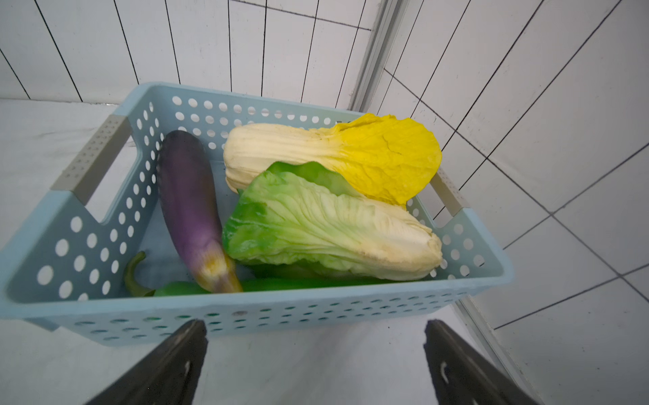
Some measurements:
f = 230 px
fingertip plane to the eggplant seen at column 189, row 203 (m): 0.093
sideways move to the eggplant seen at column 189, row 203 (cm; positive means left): +9.8
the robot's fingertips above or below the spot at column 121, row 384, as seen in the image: above
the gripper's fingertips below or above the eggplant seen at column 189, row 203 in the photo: below
